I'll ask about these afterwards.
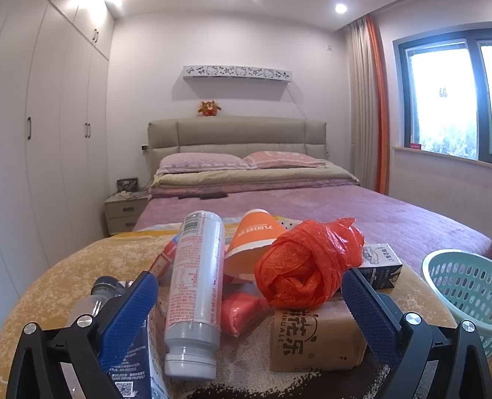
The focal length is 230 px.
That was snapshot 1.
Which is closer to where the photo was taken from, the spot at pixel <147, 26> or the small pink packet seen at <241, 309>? small pink packet seen at <241, 309>
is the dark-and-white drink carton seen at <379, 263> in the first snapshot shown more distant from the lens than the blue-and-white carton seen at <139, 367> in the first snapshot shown yes
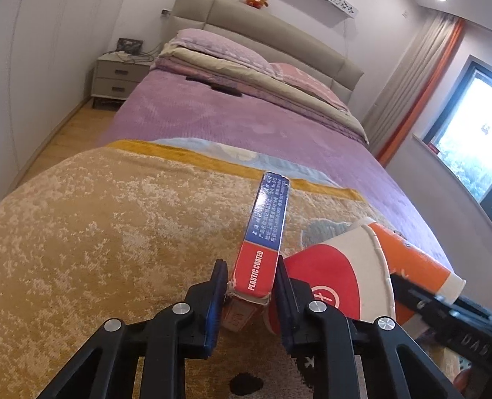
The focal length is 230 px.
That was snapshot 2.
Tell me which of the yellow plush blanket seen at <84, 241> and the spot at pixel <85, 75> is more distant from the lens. spot at pixel <85, 75>
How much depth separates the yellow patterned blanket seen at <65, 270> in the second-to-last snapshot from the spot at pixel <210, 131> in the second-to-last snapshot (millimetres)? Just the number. 1859
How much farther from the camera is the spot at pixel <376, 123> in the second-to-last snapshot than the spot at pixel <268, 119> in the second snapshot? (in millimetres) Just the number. 1054
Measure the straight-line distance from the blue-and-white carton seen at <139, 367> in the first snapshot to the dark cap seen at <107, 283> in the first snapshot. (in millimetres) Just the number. 129
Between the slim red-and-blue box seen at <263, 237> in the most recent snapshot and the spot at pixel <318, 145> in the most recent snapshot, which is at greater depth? spot at pixel <318, 145> in the most recent snapshot
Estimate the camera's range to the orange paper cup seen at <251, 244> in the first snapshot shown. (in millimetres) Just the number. 245
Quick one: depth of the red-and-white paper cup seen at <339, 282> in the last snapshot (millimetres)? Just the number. 114
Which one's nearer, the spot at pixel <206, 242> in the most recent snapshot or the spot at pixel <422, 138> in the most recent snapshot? spot at pixel <206, 242> in the most recent snapshot
